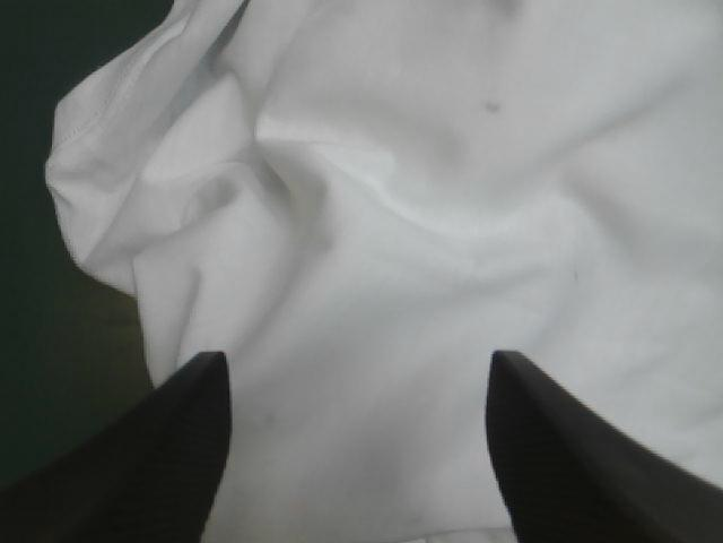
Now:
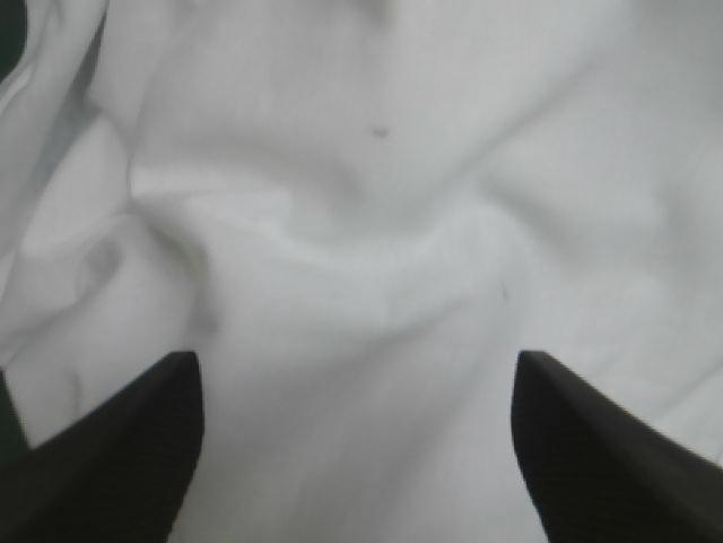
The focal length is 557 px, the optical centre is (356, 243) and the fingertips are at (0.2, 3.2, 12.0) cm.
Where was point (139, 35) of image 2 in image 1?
[280, 9]
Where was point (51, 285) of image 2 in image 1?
[162, 211]
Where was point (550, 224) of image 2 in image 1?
[617, 224]
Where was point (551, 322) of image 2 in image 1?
[609, 312]
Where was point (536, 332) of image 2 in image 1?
[593, 317]
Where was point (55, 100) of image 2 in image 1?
[199, 51]
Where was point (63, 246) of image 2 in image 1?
[179, 179]
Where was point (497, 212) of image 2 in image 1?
[575, 205]
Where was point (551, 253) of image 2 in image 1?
[616, 251]
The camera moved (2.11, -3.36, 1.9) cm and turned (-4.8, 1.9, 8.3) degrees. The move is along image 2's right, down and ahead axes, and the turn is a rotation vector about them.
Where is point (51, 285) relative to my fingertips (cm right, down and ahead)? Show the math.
Same point in image 1: (162, 211)
Lens distortion: small
With the camera's turn undone = (162, 211) rotated by (4.8, -1.9, -8.3) degrees = (134, 194)
Parallax in y = 194 − 285 = -91 px
Pixels from centre = 194 − 243 = -49 px
Depth = (focal length × move down − pixels from centre × move ahead) ÷ parallax = (557 × (-3.36) − (-49) × 1.9) ÷ (-91) = (-1871.52 − (-93.1)) ÷ (-91) = -1778.42 ÷ (-91) = 19.5 cm
Right of the camera = (x − centre x) × depth ÷ focal length = (51 − 356) × 19.5 ÷ 557 = -10.7 cm
Down from the camera = (y − centre y) × depth ÷ focal length = (285 − 243) × 19.5 ÷ 557 = 1.5 cm
From the fingertips = (right, down, depth) − fingertips = (-10.7, 1.5, 19.5) − (0.2, 3.2, 12.0) = (-10.9, -1.7, 7.5) cm
Would closing now pinch that exact spot? no
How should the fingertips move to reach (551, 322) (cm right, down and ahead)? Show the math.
Same point in image 1: (609, 312)
Lens distortion: small
With the camera's turn undone = (609, 312) rotated by (4.8, -1.9, -8.3) degrees = (590, 229)
Parallax in y = 229 − 322 = -93 px
Pixels from centre = 229 − 243 = -14 px
Depth = (focal length × move down − pixels from centre × move ahead) ÷ parallax = (557 × (-3.36) − (-14) × 1.9) ÷ (-93) = (-1871.52 − (-26.6)) ÷ (-93) = -1844.92 ÷ (-93) = 19.8 cm
Right of the camera = (x − centre x) × depth ÷ focal length = (551 − 356) × 19.8 ÷ 557 = 6.9 cm
Down from the camera = (y − centre y) × depth ÷ focal length = (322 − 243) × 19.8 ÷ 557 = 2.8 cm
From the fingertips = (right, down, depth) − fingertips = (6.9, 2.8, 19.8) − (0.2, 3.2, 12.0) = (6.7, -0.4, 7.8) cm
Would closing now pinch that exact spot? no
